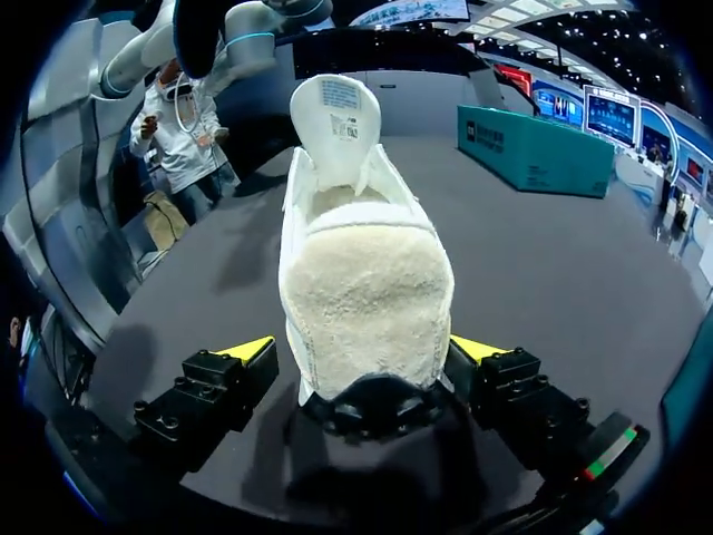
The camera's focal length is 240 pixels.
Query: Say which is more distant from the camera: point <460, 117> or point <545, 128>.
Result: point <460, 117>
Query: Depth reading at point <490, 363>, in centimetres? Roughly is fine.
Result: 7
Query: What's the camera's distance to point <227, 205>, in centimetres? Roughly is fine.
Result: 42
Query: Relative to the camera, is point <388, 68> farther off than point <292, 450>? Write 1 for yes and 0 for no.
Result: 1
Query: Camera distance of point <255, 334>, in centimetres? Roughly is fine.
Result: 17
